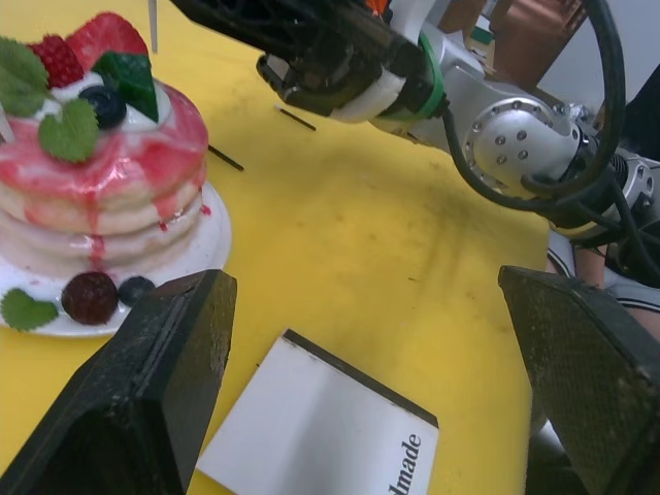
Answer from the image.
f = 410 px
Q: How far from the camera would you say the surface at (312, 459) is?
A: 15.8 cm
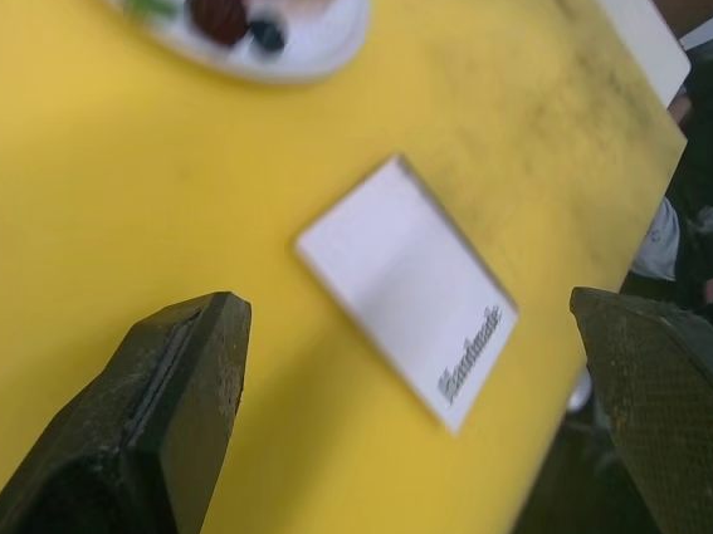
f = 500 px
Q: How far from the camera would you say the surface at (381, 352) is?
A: 16.9 cm
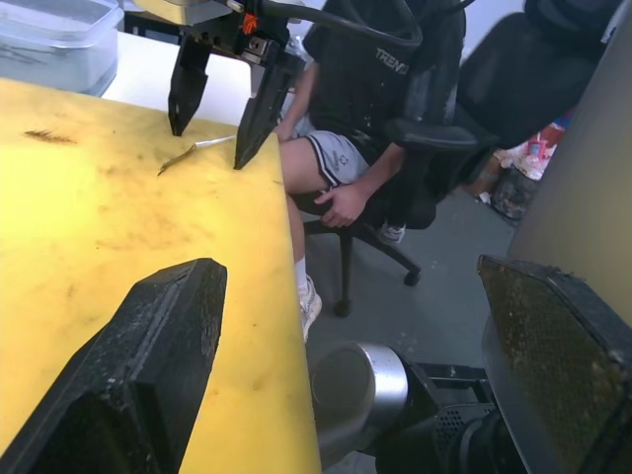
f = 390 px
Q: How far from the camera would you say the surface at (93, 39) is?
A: 32.2 cm
